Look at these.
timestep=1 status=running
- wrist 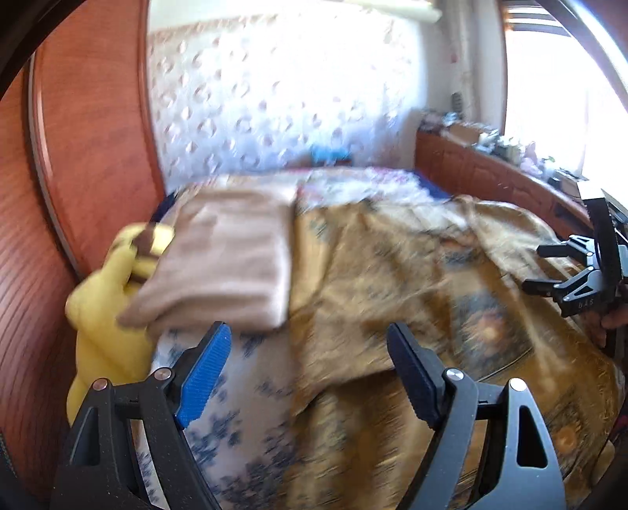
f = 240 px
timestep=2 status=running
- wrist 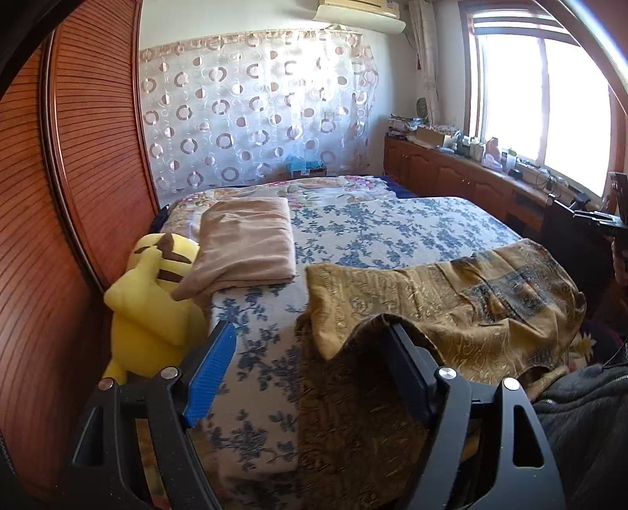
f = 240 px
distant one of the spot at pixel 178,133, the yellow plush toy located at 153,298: The spot at pixel 178,133
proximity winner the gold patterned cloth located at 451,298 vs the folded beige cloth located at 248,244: The gold patterned cloth
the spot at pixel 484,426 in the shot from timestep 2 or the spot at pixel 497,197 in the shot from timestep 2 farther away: The spot at pixel 497,197 in the shot from timestep 2
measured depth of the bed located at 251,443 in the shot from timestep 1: 11.6 centimetres
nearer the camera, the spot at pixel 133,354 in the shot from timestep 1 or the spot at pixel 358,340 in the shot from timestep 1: The spot at pixel 358,340 in the shot from timestep 1
